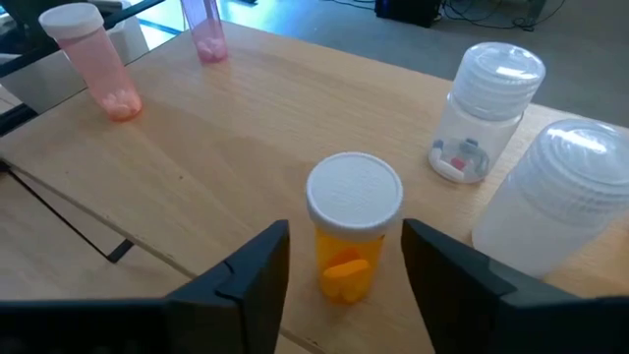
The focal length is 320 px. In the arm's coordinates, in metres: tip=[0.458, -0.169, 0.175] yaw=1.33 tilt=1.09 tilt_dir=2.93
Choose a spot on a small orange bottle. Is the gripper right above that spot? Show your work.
Small orange bottle: at (351, 236)
Spot straight below the gripper: (351, 231)
Gap right in the image ≈ -0.002 m
Gap up in the image ≈ -0.015 m
Image right, in the arm's axes = (cos(yaw), sin(yaw)) = (cos(1.33), sin(1.33)) = (0.238, 0.971)
Image up, in the arm's axes = (-sin(yaw), cos(yaw)) = (-0.971, 0.238)
Move = gap right * image right + gap up * image up = -0.002 * (0.238, 0.971) + (-0.015) * (-0.971, 0.238) = (0.014, -0.006) m
New position = tip + move = (0.458, -0.169) + (0.014, -0.006) = (0.472, -0.175) m
Length of the move = sqrt(0.014^2 + (-0.006)^2) = 0.015 m
Lined up (within 0.02 m)? 0.015 < 0.02, so yes
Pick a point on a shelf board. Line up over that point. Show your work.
Shelf board: at (197, 147)
Spot straight below the gripper: (351, 231)
Gap right in the image ≈ -0.083 m
Gap up in the image ≈ 0.074 m
Image right, in the arm's axes = (cos(yaw), sin(yaw)) = (cos(1.33), sin(1.33)) = (0.238, 0.971)
Image up, in the arm's axes = (-sin(yaw), cos(yaw)) = (-0.971, 0.238)
Move = gap right * image right + gap up * image up = -0.083 * (0.238, 0.971) + 0.074 * (-0.971, 0.238) = (-0.092, -0.063) m
New position = tip + move = (0.458, -0.169) + (-0.092, -0.063) = (0.366, -0.232) m
Length of the move = sqrt((-0.092)^2 + (-0.063)^2) = 0.112 m
Lined up already (within 0.02 m)? 0.112 >= 0.02, so no
